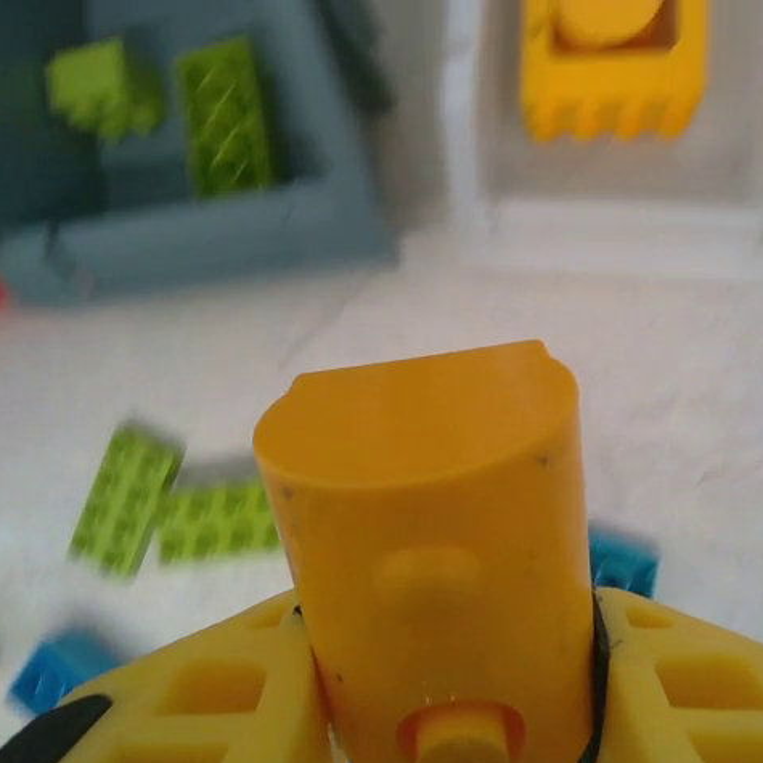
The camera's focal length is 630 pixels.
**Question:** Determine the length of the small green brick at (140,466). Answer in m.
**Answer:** The length of the small green brick at (140,466) is about 0.064 m.

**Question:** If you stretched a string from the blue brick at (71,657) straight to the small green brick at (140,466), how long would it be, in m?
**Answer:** The 3D distance between the blue brick at (71,657) and the small green brick at (140,466) comes to 0.089 m.

